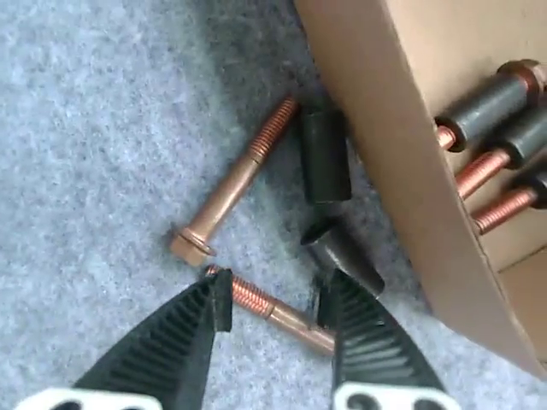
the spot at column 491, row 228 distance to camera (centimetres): 17
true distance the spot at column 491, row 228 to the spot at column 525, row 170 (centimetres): 3
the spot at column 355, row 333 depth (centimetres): 9
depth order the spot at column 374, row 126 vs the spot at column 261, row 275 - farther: spot at column 261, row 275
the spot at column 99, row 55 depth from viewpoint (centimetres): 14
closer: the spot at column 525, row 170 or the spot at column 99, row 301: spot at column 99, row 301
